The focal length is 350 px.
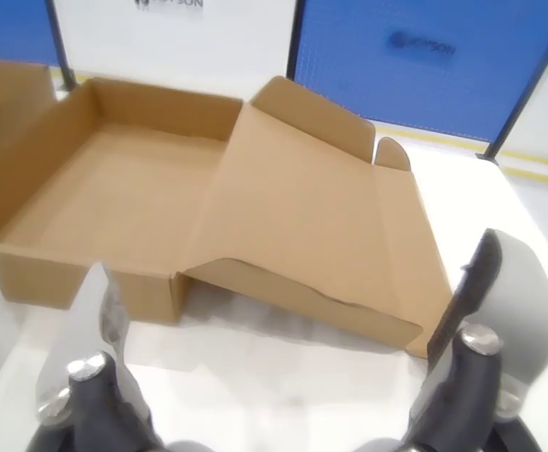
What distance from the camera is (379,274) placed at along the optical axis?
34.2 centimetres

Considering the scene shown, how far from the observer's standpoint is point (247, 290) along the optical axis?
254 millimetres

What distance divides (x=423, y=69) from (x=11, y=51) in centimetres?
264.9

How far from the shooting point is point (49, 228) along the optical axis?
0.36 meters

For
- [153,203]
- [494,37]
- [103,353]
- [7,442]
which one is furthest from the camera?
[494,37]

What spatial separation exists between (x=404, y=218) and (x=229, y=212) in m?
0.24

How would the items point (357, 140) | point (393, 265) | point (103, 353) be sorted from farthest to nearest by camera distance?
point (357, 140) → point (393, 265) → point (103, 353)

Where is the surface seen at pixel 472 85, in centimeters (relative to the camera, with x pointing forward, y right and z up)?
(215.5, 126.7, 90.5)

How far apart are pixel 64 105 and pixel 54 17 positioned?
2292mm

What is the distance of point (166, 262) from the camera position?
1.132 ft

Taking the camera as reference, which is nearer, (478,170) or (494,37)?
(478,170)

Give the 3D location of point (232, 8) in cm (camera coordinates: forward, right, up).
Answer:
(201.2, -24.2, 124.2)

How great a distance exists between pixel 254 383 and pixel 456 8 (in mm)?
2353

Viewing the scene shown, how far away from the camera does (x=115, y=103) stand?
19.73 inches

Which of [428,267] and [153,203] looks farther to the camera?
[153,203]

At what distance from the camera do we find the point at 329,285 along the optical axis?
299 millimetres

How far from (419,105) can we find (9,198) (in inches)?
94.89

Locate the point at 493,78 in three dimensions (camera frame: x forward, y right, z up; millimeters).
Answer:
(2111, 1384, 940)

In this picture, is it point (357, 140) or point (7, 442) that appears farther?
point (357, 140)

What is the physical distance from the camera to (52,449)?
0.08 m

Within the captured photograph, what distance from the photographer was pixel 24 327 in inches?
11.01

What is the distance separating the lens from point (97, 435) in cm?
6.8

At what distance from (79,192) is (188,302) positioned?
0.20 metres
